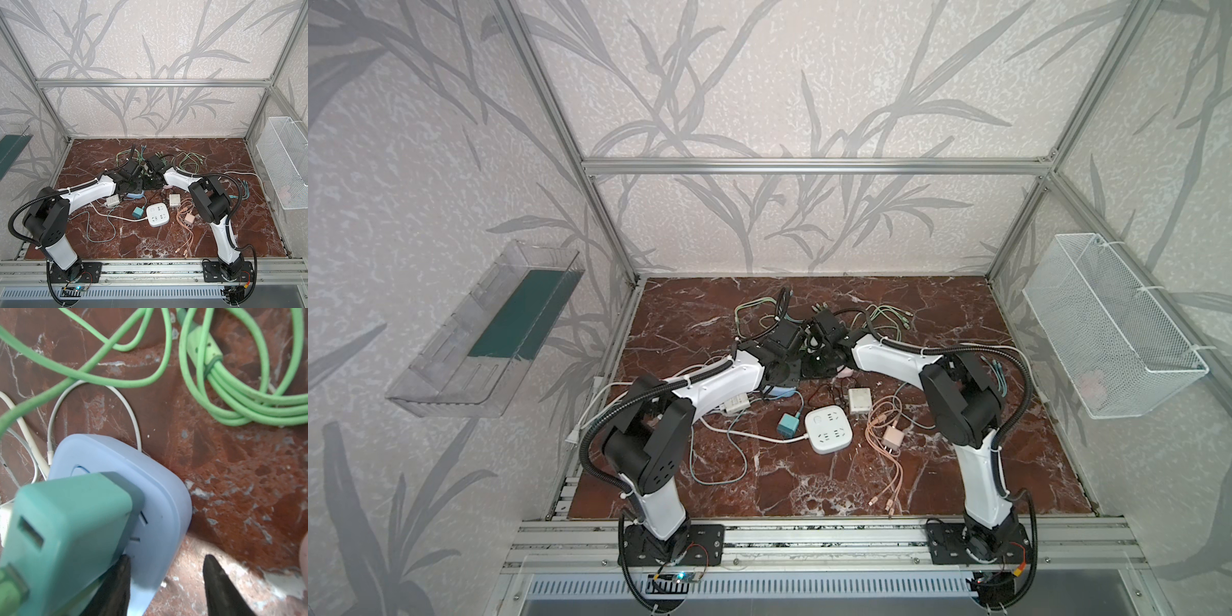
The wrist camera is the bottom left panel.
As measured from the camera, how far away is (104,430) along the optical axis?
0.14 metres

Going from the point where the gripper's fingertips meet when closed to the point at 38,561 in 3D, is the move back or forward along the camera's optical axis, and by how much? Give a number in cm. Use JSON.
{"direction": "back", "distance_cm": 4.0}

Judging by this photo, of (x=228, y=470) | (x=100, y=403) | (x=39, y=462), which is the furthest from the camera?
(x=39, y=462)

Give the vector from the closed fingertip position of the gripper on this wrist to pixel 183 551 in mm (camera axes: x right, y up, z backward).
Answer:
(15, -6, -23)

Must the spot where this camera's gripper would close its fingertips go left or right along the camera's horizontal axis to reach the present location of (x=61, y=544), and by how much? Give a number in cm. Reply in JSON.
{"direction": "left", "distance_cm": 3.2}

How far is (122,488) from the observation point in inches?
3.20

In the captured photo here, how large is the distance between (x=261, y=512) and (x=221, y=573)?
0.128 feet

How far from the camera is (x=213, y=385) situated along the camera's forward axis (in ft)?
0.30

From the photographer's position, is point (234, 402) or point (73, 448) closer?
point (234, 402)

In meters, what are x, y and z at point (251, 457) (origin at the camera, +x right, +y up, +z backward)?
(0.053, 0.002, -0.092)

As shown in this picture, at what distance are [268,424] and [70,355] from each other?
16.7 centimetres

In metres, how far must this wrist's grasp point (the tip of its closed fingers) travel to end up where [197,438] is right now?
0.07

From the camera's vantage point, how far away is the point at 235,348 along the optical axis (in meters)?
0.09

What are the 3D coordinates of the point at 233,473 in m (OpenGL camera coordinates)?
(0.046, -0.006, -0.098)

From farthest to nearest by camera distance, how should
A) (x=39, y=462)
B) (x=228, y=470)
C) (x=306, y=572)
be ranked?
(x=39, y=462) → (x=228, y=470) → (x=306, y=572)

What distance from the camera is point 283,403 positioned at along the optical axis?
7.6 centimetres

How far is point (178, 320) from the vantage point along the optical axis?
107mm

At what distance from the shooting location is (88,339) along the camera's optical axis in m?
0.15

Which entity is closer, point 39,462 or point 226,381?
point 226,381

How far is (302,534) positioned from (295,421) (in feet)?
0.17

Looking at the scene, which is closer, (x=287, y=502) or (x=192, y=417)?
(x=287, y=502)

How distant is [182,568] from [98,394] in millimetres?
140

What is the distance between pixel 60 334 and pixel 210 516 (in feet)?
0.63

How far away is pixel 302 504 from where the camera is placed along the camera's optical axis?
8.2 cm

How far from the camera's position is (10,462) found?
23.0cm

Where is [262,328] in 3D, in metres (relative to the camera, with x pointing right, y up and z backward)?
(0.055, 0.063, -0.084)

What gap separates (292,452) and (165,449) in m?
0.07
